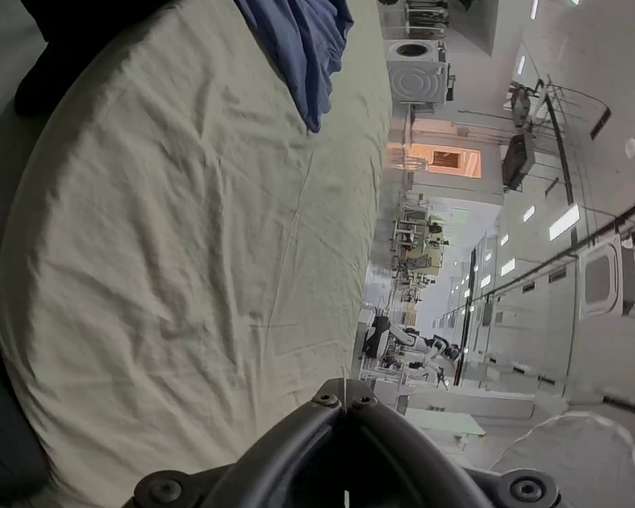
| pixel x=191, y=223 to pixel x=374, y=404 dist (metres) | 0.224 |
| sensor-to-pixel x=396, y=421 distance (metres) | 0.071 |
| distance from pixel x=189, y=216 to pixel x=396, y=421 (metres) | 0.236 |
